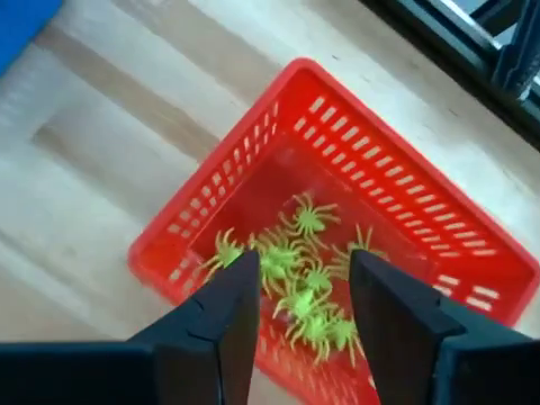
> Check whether the end effector's approach axis comes within 1.5 cm of the light green spider trinket at (309, 218).
no
> Check whether the end effector's approach axis comes within 3 cm of the light green decoration at (338, 268).
no
> Robot self-check: advance 10 cm in gripper direction; still short of the light green decoration at (338, 268)?
no
